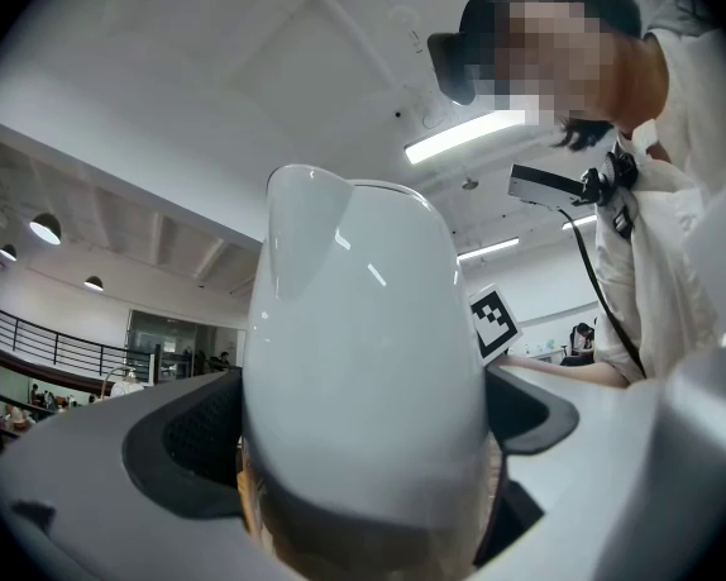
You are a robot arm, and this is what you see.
What's the z-distance of the surface at <476, 176> from the camera? Answer in a sentence.
It's roughly 2.39 m from the lens.
Can you tell me whether the surface at <517, 225> or the surface at <283, 162> is closer to the camera? Answer in a sentence.
The surface at <283, 162> is in front.
The surface at <536, 267>: how much farther than the surface at <199, 222>? Answer in a sentence.
The gap is 2.63 m.
What's the z-distance of the surface at <229, 209> from the camera? Answer in a sentence.
That's 1.31 m.
Quick one: depth of the surface at <434, 153>? Tell me briefly.
About 1.38 m from the camera.
If you stretched a string from the surface at <229, 209> straight to the surface at <199, 222>, how long would it be? Tell me briefly.
roughly 0.27 m
